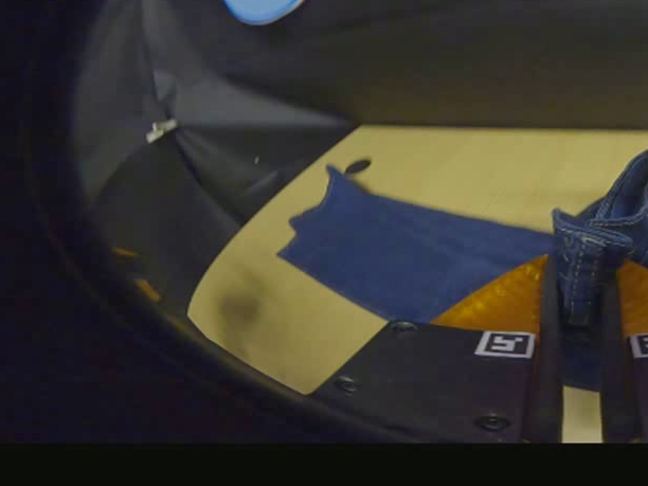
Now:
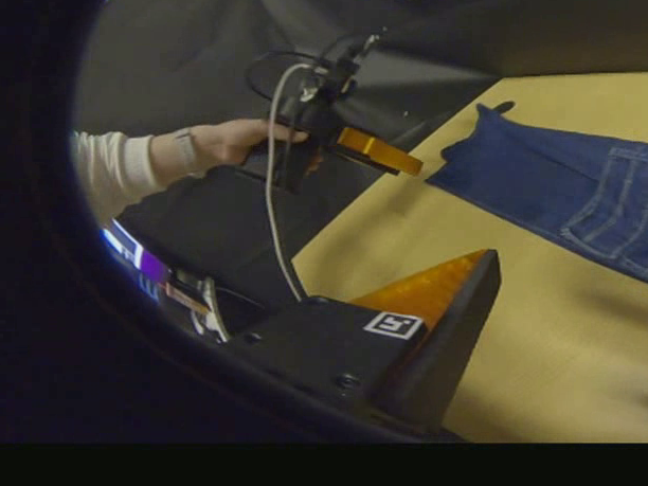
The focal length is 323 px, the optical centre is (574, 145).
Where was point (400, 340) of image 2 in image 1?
on the gripper
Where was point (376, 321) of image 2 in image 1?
on the gripper
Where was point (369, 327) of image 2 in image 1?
on the gripper
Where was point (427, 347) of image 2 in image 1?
on the gripper
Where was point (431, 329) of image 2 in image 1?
on the gripper
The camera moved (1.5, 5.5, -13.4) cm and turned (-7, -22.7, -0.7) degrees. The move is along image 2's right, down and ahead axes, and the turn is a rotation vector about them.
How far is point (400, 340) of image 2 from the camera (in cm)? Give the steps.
Match in image 1: it moves with the camera, so can't triangulate
Depth ≈ 5.8 cm
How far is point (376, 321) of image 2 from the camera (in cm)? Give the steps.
Match in image 1: it moves with the camera, so can't triangulate
Depth ≈ 6.5 cm
